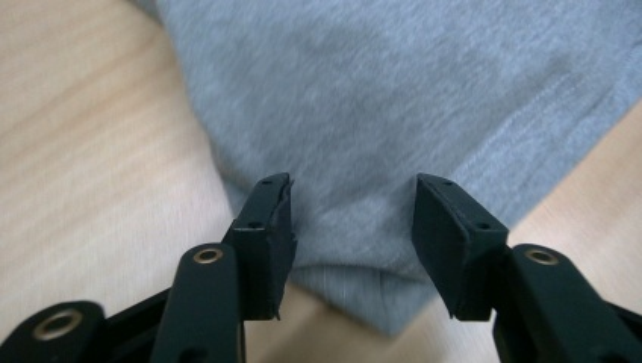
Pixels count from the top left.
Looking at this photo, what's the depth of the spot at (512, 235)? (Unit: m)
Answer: 0.100 m
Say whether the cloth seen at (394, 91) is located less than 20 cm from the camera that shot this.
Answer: yes
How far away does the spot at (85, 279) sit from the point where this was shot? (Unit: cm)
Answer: 10.4 cm
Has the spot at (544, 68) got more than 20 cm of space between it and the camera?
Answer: no
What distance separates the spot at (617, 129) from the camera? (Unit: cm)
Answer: 12.1 cm
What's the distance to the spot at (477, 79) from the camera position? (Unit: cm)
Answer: 11.4 cm
